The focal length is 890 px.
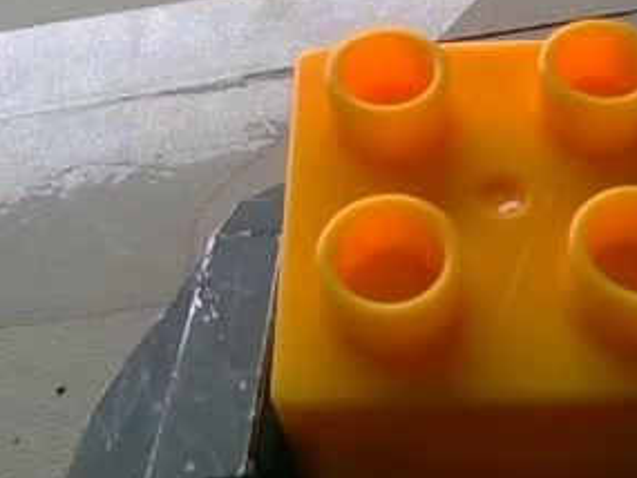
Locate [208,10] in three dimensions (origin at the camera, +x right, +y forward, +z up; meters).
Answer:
(-0.017, 0.141, 0.037)

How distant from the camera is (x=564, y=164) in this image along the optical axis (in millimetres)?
69

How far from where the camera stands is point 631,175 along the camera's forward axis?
68 mm

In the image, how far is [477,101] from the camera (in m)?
0.073

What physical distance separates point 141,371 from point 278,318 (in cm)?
1.2

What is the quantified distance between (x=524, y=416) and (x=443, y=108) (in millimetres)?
24

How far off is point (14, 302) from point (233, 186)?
0.031 metres

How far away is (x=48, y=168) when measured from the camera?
127 mm

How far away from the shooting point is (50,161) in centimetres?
12.7

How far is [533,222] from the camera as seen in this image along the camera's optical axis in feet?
0.217

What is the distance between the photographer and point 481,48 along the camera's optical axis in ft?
0.253

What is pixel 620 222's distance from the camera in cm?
6.2

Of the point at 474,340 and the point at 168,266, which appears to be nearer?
the point at 474,340

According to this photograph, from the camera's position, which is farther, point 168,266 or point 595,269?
point 168,266

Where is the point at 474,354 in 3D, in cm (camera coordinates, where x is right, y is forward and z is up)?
(1.1, 6.1, -0.8)

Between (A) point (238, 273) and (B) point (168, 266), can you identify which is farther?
(B) point (168, 266)

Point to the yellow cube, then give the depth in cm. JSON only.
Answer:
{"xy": [510, 284], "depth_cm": 6.4}

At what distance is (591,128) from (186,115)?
2.85 inches
